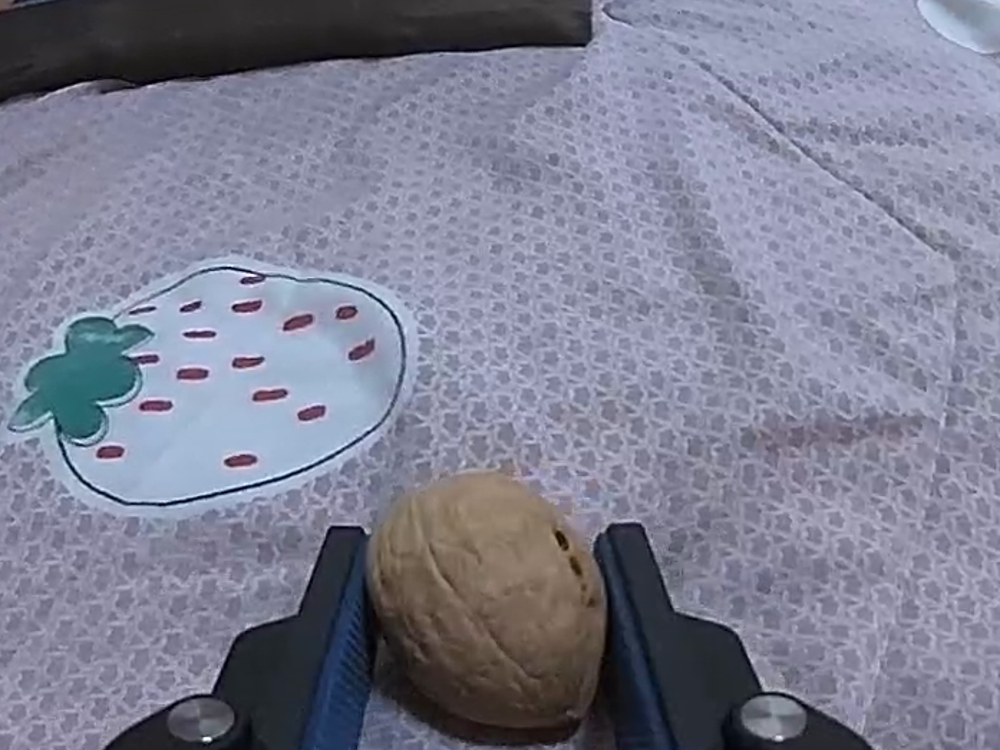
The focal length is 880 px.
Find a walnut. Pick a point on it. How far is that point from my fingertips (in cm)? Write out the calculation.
Where the fingertips would meet: at (497, 568), depth ~ 12.9 cm
Walnut: at (485, 588), depth ~ 9.7 cm
Ahead = object depth - fingertip depth = 9.7 - 12.9 = -3.2 cm
Right of the fingertips ~ -0.2 cm
Down from the fingertips ~ -0.7 cm
Distance = sqrt(ahead**2 + right**2 + down**2) = sqrt((-3.2)**2 + (-0.2)**2 + (-0.7)**2) = 3.3 cm
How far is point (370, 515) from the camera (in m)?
0.13
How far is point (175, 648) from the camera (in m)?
0.12
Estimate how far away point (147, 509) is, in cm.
13.2
